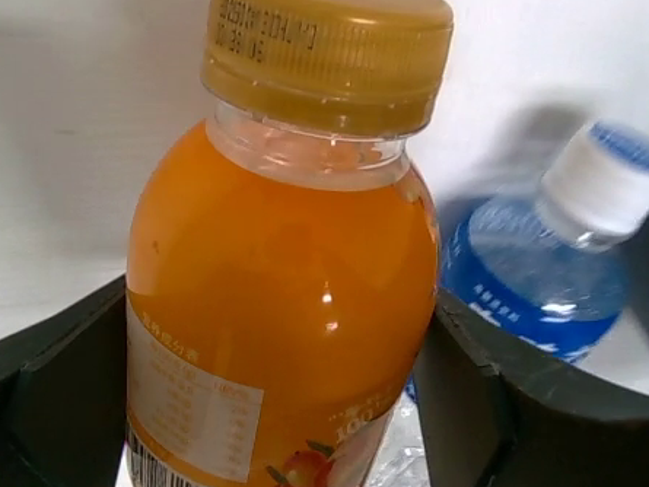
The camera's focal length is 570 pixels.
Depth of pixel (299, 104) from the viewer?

roughly 0.086 metres

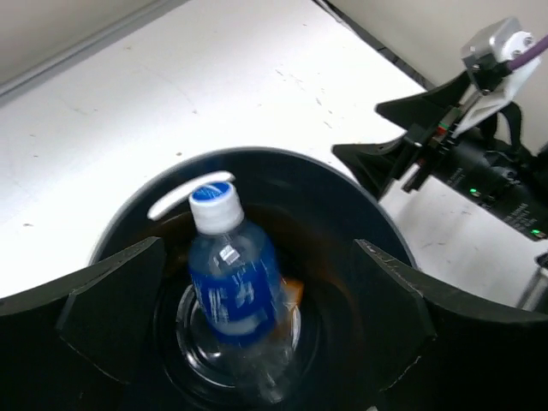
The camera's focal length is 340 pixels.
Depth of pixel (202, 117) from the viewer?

roughly 0.494 metres

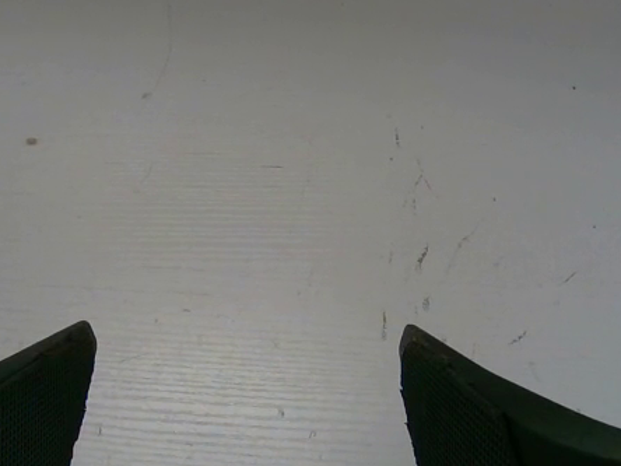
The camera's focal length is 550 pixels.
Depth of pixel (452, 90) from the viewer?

roughly 0.355 metres

